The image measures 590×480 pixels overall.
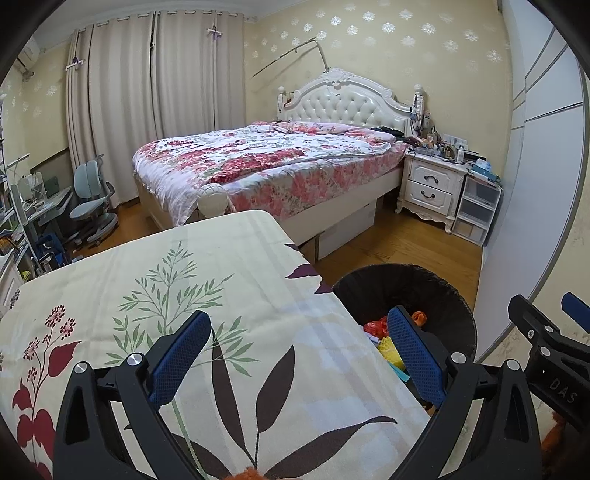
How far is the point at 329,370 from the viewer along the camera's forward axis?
18.9cm

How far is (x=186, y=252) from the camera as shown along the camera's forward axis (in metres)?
0.34

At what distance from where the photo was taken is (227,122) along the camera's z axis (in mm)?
2760

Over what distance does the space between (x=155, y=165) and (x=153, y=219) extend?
97.9 cm

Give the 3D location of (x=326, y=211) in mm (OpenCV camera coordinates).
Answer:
(148, -181, 1090)

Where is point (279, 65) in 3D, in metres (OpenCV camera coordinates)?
(-0.231, -2.513, 2.367)

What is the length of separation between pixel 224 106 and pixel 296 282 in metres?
3.24

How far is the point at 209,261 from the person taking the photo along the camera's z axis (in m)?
0.32

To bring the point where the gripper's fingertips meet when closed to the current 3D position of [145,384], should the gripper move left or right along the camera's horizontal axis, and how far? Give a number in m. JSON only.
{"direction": "left", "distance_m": 0.052}

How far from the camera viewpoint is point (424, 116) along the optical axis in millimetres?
1572

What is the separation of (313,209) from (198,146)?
94.7cm

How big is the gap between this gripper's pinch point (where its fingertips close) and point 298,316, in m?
0.12

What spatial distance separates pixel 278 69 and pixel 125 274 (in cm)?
329.6

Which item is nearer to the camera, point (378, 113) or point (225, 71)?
point (378, 113)

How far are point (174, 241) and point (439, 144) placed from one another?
207.8 cm

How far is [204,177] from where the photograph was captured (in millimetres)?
664

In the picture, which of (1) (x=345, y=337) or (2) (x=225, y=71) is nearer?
(1) (x=345, y=337)

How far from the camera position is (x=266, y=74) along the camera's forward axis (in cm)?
255.8

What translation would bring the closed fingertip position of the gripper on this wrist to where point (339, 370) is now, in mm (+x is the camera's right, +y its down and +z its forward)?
(41, 80, 59)

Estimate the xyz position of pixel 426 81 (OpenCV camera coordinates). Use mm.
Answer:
(1212, -1554, 1416)

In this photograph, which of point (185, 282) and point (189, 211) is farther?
point (189, 211)

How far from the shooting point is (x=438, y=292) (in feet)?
1.21

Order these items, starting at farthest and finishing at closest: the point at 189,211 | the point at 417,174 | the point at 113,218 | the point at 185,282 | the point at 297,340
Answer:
1. the point at 113,218
2. the point at 417,174
3. the point at 189,211
4. the point at 185,282
5. the point at 297,340

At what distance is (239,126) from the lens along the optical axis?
292.4 centimetres

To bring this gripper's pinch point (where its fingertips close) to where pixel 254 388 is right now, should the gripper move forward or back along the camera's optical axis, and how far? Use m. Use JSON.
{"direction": "forward", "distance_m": 0.040}

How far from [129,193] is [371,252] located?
276.4 cm

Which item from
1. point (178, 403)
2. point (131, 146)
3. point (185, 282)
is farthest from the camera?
point (131, 146)
